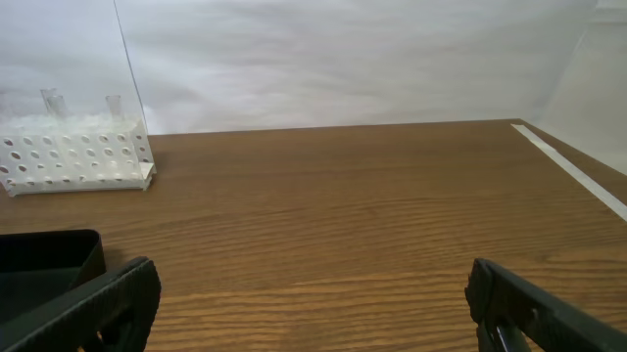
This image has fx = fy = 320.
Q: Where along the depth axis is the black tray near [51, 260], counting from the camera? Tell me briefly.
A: Somewhere near 31.6 cm.
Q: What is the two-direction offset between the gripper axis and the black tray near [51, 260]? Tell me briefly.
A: Go 26.2 cm to the left and 14.7 cm down.
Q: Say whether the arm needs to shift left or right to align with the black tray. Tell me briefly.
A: Easy: left.
